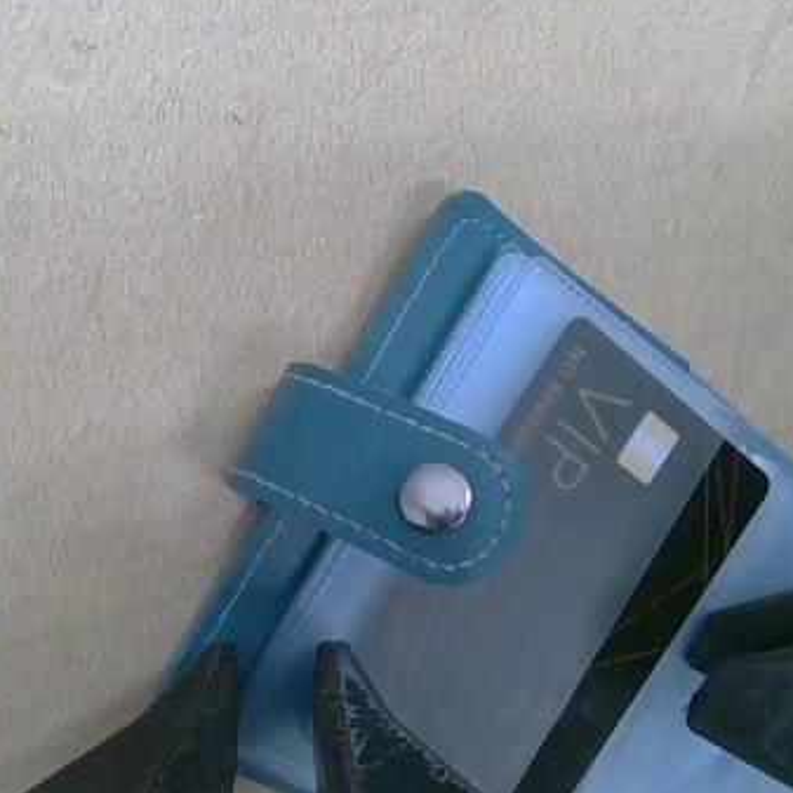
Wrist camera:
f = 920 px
Is the card holder at x=457, y=377 leftward or rightward of the gripper? Tell me briefly.
Going by the photo, right.
how far till the fingertips are even with the card holder at x=457, y=377
A rough figure will do. Tell me briefly.
Around 0.03 m forward.
